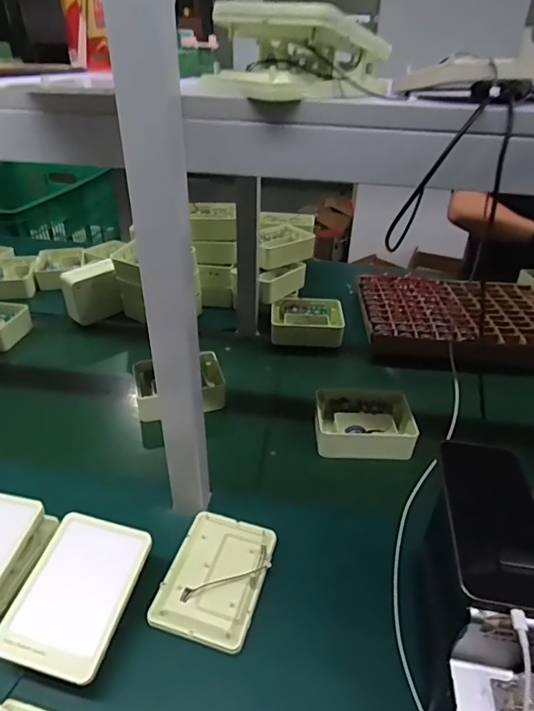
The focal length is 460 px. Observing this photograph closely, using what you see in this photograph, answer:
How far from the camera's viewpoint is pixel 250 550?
51.5 cm

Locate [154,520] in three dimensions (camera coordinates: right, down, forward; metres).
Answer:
(-0.136, 0.199, 0.559)

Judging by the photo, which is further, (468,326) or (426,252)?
(426,252)

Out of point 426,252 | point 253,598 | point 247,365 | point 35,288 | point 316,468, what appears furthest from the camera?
point 426,252

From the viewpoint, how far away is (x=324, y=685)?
43.8 centimetres

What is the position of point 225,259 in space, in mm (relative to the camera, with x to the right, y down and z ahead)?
(-86, -202, 974)

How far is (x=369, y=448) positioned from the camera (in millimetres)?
670

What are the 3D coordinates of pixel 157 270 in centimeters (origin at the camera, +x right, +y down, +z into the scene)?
(-9.5, -7.3, 40.0)

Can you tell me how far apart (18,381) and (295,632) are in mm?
611

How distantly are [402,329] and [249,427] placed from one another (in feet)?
1.193

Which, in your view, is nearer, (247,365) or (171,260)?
(171,260)

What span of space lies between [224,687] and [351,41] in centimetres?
55.9

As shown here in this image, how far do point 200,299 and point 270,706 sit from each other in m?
0.728

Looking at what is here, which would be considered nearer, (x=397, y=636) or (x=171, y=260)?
(x=171, y=260)

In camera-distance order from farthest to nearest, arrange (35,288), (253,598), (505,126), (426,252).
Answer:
1. (426,252)
2. (35,288)
3. (253,598)
4. (505,126)

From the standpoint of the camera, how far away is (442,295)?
101.1 cm

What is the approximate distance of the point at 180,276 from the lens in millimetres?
402

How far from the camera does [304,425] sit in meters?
0.725

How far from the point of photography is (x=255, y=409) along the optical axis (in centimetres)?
76.0

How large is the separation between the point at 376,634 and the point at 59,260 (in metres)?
1.047

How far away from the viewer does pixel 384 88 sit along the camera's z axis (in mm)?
406

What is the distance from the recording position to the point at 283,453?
678 millimetres

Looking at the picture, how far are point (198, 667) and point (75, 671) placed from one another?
110 mm
